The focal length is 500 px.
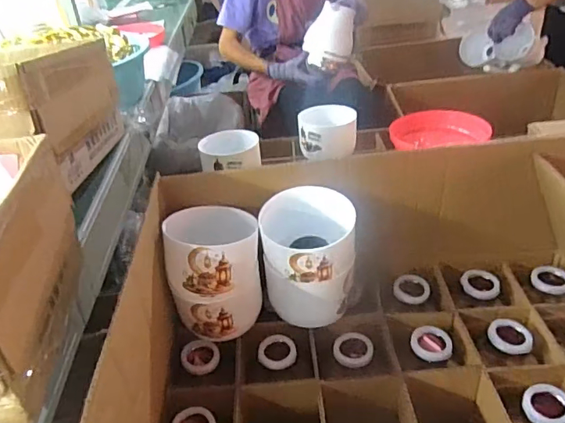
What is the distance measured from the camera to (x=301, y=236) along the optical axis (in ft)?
2.44

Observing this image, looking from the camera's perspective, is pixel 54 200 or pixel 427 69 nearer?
pixel 54 200

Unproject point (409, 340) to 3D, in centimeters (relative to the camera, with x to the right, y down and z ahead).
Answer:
(18.3, 18.7, 74.6)

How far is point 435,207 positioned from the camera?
81.4 centimetres

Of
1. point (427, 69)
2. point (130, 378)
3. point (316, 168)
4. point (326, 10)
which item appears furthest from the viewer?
point (427, 69)

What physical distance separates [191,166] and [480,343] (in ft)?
2.91

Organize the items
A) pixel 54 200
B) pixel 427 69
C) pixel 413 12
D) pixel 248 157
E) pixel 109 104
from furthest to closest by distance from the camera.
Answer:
pixel 413 12, pixel 427 69, pixel 248 157, pixel 109 104, pixel 54 200

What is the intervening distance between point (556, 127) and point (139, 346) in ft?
3.47

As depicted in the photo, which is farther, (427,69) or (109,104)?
(427,69)

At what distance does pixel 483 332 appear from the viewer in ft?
2.48

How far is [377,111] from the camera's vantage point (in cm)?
153.5

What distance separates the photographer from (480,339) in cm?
75.1

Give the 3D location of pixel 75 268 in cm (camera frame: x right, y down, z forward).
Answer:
(-27.0, 7.4, 63.8)

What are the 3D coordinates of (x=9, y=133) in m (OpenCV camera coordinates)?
(-0.368, -0.106, 0.651)

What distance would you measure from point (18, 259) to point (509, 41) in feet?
5.59

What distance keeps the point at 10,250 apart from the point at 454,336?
62.2 cm

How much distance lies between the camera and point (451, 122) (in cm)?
120.0

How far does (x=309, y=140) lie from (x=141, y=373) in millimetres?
709

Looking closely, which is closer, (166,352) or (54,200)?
(54,200)

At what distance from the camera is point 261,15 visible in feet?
4.86

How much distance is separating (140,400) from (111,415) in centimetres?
9.4

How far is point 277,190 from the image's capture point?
2.456ft

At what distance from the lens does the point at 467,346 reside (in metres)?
0.76
